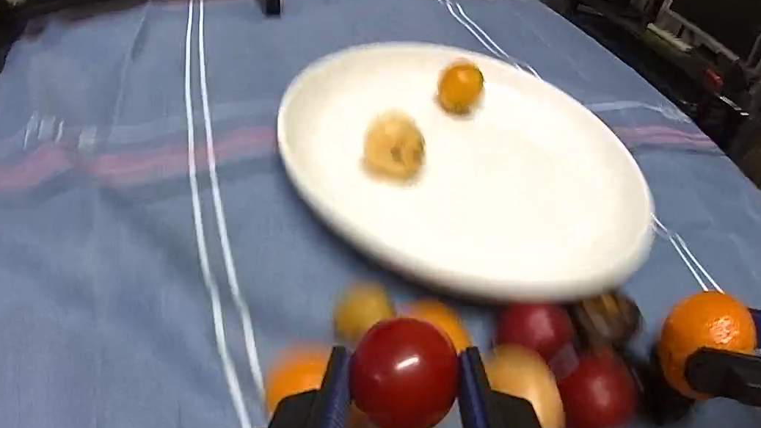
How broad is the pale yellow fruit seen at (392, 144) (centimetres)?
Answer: 3.7 centimetres
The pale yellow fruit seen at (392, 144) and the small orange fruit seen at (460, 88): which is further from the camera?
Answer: the small orange fruit
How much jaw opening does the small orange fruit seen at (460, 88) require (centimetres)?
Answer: 3.5 centimetres
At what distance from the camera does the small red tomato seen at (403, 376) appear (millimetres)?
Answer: 108 millimetres
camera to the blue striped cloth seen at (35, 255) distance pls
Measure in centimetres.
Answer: 18.6 centimetres
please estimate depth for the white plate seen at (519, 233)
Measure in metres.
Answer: 0.271 metres
